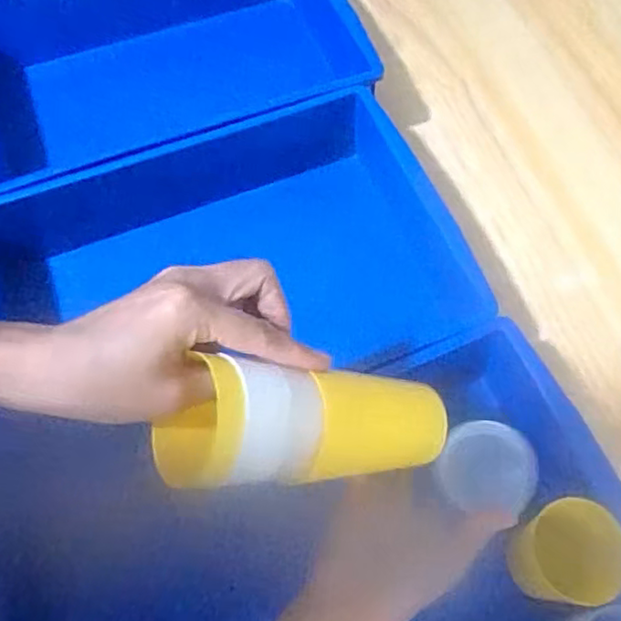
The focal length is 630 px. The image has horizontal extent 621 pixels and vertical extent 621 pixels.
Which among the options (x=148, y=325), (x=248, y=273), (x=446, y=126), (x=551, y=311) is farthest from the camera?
(x=446, y=126)

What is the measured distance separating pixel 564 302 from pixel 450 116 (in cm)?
26.0

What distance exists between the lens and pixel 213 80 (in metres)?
0.734

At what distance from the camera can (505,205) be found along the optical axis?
25.60 inches

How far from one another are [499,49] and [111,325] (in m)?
0.647

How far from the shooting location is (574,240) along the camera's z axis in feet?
2.040

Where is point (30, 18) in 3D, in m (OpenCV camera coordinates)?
(-0.311, -0.326, 0.703)

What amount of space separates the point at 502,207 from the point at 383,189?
0.139 meters

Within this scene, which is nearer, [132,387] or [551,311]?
[132,387]

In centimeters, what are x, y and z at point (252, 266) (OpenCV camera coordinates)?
(-3.0, -2.4, 33.6)

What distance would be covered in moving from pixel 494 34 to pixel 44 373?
2.286 ft

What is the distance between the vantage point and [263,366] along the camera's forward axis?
329 millimetres

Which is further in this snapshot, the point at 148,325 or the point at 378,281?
the point at 378,281

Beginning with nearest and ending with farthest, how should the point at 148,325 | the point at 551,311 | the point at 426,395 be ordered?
1. the point at 148,325
2. the point at 426,395
3. the point at 551,311

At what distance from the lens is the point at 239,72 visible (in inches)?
28.66

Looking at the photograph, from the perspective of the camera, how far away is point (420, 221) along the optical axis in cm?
59.0

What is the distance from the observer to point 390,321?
627 millimetres

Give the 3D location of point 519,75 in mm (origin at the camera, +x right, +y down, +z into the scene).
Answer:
(255, -287, 731)

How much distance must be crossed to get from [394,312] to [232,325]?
0.333 metres

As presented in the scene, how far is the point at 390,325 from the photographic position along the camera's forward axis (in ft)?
2.057

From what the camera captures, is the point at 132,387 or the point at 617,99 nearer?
the point at 132,387

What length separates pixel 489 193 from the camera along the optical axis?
2.177 feet

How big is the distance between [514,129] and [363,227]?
236 mm
